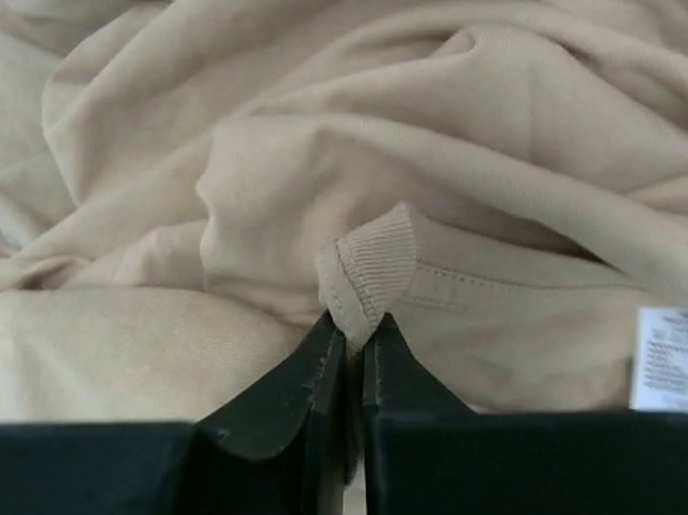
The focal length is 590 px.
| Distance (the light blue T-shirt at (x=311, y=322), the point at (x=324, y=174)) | light blue T-shirt not visible |
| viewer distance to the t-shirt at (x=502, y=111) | 14.3 cm |
